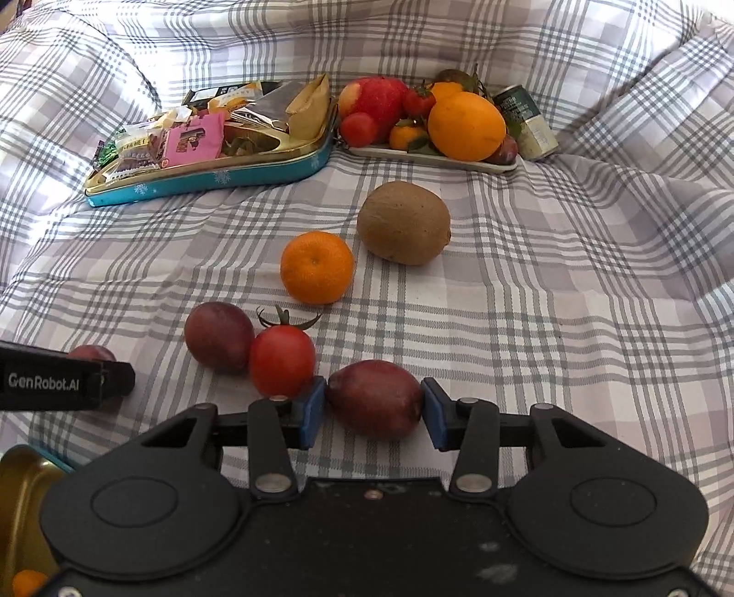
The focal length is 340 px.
### If the arm picks up the red tomato at (x=281, y=353) and sets it down on the kiwi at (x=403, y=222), is its sideways motion in the image leftward?
no

### Suppose the image is rotated so its right edge becomes the top edge. Would the kiwi be below or above the red tomato at (x=281, y=353)?
above

### In a depth visualization where nearer surfaces are drawn brighter, which would appear brighter, the kiwi or the dark fruit at (x=375, y=398)?
the dark fruit

### Suppose someone insists the kiwi is not farther from the camera than the dark fruit at (x=375, y=398). Are they wrong or right?
wrong

